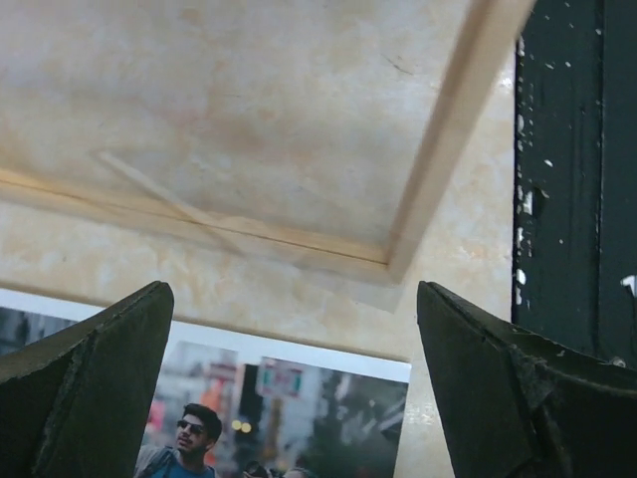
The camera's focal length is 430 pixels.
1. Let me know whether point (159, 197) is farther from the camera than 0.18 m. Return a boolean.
true
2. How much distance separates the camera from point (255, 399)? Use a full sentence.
The range from the camera to point (255, 399) is 0.372 m.
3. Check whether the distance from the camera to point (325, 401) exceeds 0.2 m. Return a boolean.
true
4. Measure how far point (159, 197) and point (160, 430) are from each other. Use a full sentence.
Between point (159, 197) and point (160, 430), the distance is 0.210 m.
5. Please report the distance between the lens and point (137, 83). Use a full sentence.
From where the picture was taken, point (137, 83) is about 0.381 m away.
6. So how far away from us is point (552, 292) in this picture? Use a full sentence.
Point (552, 292) sits 0.361 m from the camera.
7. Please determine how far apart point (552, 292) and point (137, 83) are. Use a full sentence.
Measured point to point, point (552, 292) and point (137, 83) are 0.402 m apart.
